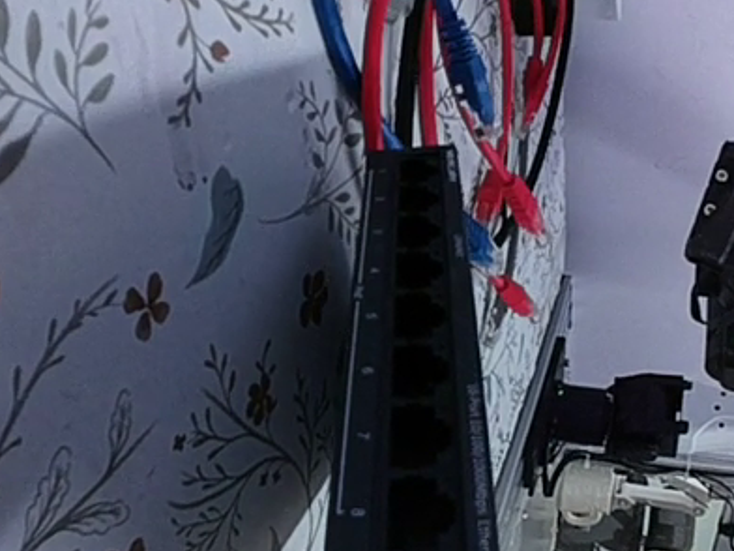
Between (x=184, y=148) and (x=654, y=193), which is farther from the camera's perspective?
(x=654, y=193)

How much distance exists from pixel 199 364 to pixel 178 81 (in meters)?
0.061

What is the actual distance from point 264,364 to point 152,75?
7.9cm

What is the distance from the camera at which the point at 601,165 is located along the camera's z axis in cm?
72.2

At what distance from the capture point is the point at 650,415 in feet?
1.914

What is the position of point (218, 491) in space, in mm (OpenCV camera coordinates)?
(-36, 52, 145)

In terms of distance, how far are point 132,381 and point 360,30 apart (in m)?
0.133

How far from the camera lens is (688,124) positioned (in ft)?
2.144

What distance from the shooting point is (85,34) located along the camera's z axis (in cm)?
9.9

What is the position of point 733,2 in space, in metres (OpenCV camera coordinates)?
(0.389, -0.301, 0.568)

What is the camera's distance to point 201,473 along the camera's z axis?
139 millimetres

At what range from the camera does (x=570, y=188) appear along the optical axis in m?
0.752

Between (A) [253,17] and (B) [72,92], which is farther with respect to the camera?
(A) [253,17]

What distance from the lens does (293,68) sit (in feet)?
0.534

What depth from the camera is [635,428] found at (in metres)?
0.584

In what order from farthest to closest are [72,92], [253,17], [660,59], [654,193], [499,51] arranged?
[654,193] > [660,59] > [499,51] > [253,17] > [72,92]

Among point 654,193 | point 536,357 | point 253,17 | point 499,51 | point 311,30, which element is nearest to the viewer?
point 253,17

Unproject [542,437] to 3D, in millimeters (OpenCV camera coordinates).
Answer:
(171, 158, 594)

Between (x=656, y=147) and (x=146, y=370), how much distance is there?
69.8cm

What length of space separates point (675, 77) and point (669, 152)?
0.298 feet

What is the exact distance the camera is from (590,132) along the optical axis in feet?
2.320

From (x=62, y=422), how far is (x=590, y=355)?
84.7 centimetres
